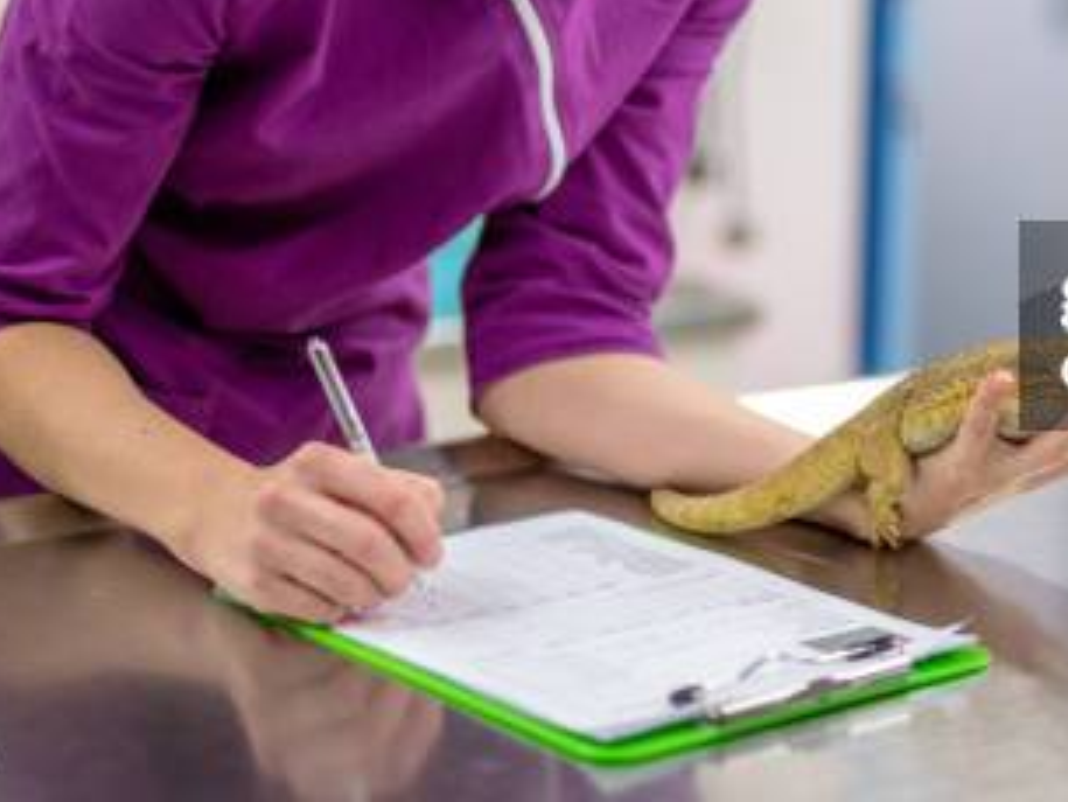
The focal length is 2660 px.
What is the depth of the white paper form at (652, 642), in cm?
139.9
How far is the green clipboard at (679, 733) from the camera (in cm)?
127.1
